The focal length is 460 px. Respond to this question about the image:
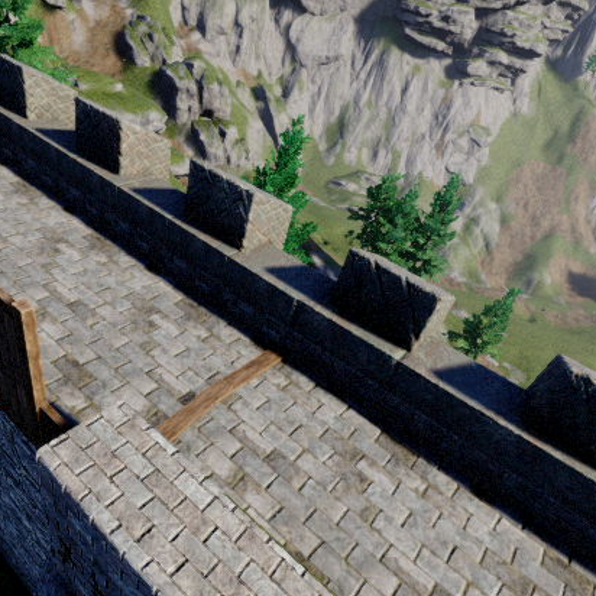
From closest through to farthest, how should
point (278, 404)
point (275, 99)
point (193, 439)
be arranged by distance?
point (193, 439) → point (278, 404) → point (275, 99)

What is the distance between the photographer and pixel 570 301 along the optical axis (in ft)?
259

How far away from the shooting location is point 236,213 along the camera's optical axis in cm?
716

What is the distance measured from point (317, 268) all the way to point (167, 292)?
1624 inches

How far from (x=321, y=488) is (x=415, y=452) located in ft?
5.25

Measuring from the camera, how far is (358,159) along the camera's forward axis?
80.8m

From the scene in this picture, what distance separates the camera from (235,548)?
357 cm

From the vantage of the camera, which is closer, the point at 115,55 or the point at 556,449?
the point at 556,449

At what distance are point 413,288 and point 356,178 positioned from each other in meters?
75.1

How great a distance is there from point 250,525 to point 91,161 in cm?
755

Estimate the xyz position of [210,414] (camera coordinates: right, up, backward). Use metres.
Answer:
(-1.17, -1.55, -5.90)

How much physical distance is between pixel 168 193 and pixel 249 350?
340 centimetres

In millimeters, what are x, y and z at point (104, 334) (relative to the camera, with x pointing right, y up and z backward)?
(-2875, -559, -6542)

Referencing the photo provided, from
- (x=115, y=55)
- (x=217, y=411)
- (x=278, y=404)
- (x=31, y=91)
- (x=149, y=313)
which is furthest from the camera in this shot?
(x=115, y=55)

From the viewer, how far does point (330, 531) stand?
502 centimetres

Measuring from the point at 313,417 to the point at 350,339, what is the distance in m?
1.20

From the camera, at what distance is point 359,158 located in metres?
81.0

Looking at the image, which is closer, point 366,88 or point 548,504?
point 548,504

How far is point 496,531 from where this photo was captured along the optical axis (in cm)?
569

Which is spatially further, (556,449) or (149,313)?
(149,313)

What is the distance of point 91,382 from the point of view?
5767 millimetres

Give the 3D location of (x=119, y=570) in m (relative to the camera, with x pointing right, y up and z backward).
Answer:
(-1.49, -2.28, -3.50)

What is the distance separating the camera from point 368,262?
6.27 m
